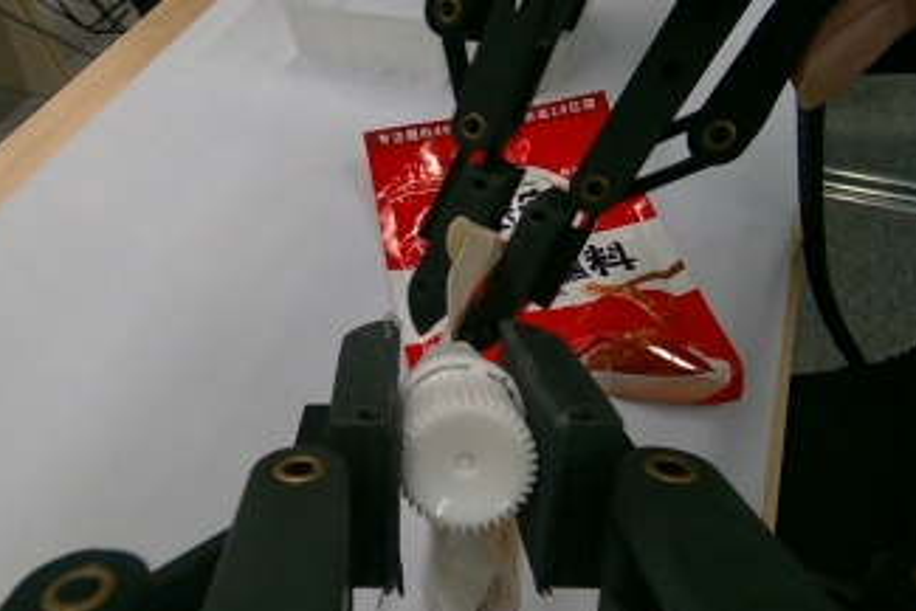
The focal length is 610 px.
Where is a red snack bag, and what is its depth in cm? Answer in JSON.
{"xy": [629, 316], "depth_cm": 29.2}
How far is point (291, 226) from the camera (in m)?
0.385
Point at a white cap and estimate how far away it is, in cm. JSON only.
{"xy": [466, 435], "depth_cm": 8.4}
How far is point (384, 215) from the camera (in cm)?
37.4
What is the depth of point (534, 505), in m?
0.086
